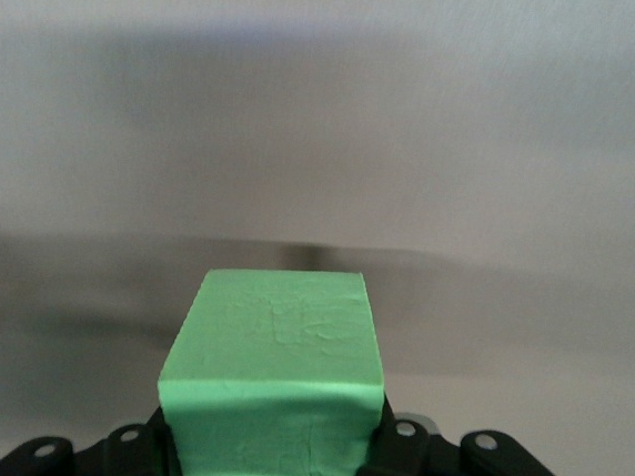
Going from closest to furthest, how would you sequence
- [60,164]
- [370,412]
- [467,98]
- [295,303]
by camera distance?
1. [370,412]
2. [295,303]
3. [467,98]
4. [60,164]

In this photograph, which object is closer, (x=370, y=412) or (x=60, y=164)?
(x=370, y=412)

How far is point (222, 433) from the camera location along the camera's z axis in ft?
0.37

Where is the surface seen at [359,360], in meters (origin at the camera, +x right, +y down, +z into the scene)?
(0.011, 0.032, 0.114)

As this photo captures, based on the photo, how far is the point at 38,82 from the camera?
0.17m

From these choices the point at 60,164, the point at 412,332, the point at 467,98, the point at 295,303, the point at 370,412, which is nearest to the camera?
the point at 370,412

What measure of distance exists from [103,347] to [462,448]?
0.640 feet

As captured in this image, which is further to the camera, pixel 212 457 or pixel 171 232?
pixel 171 232

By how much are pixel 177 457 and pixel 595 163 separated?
7.00 inches

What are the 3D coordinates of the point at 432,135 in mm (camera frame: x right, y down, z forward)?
(44, -39, 164)

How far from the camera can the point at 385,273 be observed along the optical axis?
0.19 m

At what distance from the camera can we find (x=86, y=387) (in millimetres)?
249

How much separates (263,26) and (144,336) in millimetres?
163

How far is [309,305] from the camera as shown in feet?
0.44

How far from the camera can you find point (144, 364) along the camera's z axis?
9.21 inches

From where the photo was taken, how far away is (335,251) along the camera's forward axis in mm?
191

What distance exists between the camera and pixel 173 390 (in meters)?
0.11

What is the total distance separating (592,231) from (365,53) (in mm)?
117

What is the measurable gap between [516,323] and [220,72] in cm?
17.0

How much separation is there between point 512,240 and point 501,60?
0.07 m

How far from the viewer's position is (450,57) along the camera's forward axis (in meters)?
0.15

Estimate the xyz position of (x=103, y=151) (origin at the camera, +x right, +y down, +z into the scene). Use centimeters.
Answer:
(-9.0, -3.7, 17.8)
